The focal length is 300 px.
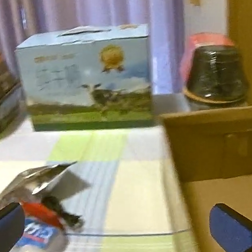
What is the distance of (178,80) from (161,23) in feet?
1.06

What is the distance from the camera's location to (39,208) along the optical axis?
1.270 feet

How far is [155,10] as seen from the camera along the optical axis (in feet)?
4.62

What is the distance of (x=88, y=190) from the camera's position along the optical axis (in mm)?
491

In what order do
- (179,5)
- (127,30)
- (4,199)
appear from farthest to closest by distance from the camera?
(179,5) > (127,30) > (4,199)

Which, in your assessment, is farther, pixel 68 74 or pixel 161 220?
pixel 68 74

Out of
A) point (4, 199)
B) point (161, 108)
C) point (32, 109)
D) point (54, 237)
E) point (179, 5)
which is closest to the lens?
point (54, 237)

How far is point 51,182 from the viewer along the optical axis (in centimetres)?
45.4

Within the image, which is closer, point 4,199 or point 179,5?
point 4,199

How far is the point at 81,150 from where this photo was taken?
0.59 m

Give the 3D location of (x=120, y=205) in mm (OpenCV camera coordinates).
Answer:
(-8, 122, 456)

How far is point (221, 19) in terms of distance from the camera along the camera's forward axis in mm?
734

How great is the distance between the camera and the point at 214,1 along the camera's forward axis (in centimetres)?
78.4

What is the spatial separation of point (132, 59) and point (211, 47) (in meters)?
0.15

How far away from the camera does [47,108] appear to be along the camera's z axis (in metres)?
0.64

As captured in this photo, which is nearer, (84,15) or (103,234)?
(103,234)

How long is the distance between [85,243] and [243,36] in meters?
0.60

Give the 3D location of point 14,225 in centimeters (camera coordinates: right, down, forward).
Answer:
(-4.4, 3.9, 10.9)

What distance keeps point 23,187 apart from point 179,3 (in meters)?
1.25

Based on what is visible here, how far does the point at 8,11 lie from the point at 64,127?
3.630ft

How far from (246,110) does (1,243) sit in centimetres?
40.1

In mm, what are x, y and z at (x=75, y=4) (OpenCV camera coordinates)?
(-257, -629, 1467)

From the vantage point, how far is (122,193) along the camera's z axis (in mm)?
480
